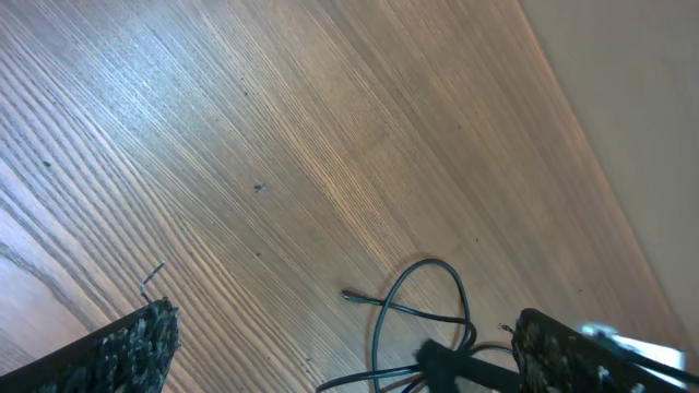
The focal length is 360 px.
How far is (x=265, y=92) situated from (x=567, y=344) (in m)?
0.333

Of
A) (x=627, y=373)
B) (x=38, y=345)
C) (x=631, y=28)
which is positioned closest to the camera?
(x=627, y=373)

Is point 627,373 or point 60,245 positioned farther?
point 60,245

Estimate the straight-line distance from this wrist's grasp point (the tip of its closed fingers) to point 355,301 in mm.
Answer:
303

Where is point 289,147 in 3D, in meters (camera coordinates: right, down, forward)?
(-0.061, -0.050, 0.359)

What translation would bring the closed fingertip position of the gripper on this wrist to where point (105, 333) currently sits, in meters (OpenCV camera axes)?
(-0.049, -0.006, -0.024)

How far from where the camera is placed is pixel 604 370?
0.063 metres

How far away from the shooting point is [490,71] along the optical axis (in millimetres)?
462

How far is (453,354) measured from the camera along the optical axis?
1.446 ft

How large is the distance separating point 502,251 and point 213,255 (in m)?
0.361

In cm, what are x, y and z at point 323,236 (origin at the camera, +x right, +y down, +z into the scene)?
(-2.8, 4.0, 37.3)

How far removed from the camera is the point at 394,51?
1.333 feet

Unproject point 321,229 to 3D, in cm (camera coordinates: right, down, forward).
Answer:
(-3.0, 3.3, 37.2)

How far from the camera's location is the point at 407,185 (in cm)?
41.3

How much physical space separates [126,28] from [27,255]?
203 millimetres

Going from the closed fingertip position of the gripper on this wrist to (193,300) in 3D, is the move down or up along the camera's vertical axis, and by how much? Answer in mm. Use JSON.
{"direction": "down", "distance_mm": 61}

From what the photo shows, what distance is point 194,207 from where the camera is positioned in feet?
1.063

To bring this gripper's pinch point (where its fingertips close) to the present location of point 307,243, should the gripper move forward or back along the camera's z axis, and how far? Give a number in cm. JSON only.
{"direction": "forward", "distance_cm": 27.1}

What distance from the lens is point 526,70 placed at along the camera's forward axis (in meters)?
0.488

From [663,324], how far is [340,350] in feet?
2.021

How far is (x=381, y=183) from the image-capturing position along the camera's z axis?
399 millimetres

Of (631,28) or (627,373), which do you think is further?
(631,28)

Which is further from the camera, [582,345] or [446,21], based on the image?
[446,21]

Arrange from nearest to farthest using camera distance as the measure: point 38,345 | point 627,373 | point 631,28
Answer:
point 627,373 → point 38,345 → point 631,28

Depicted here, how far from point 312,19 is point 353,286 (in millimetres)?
287

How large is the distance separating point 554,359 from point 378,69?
1.206ft

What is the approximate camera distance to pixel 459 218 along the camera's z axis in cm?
44.3
